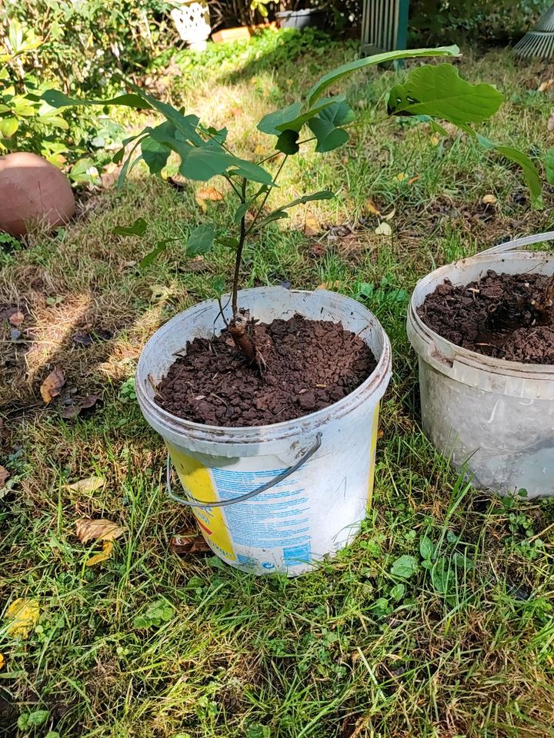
length the bucket rim at pixel column 283, row 427 please
Give it in cm. Digits only. Answer: 26.6
how far away is the bucket rim at pixel column 283, row 427 from the metal bucket handle at pixel column 247, row 494
Give it in cm. Digits only. Answer: 8.7
the depth at the bucket rim at pixel column 283, row 427 (cm)? Digits only. Answer: 66.2
